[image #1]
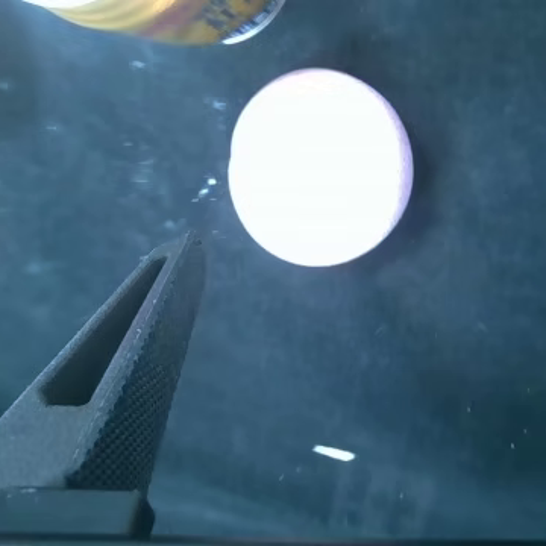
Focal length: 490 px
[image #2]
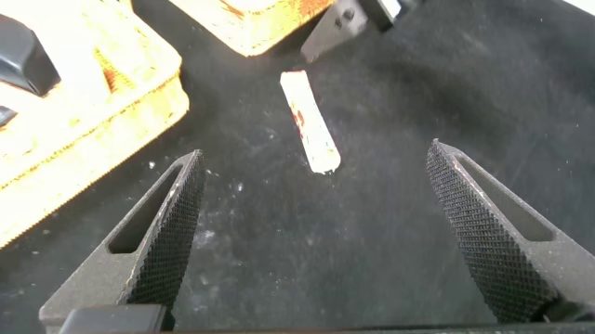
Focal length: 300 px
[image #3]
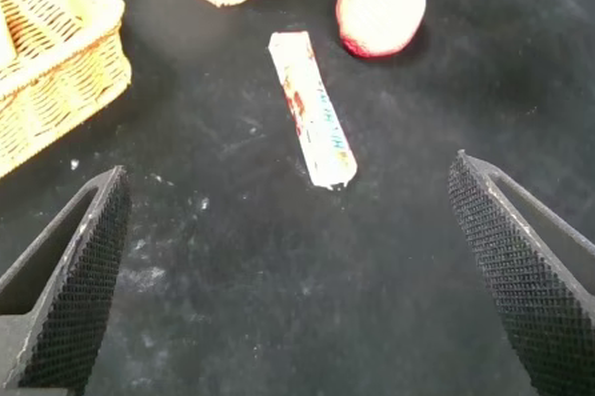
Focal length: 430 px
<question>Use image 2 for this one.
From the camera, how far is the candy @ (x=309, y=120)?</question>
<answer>It's about 32.7 centimeters away.</answer>
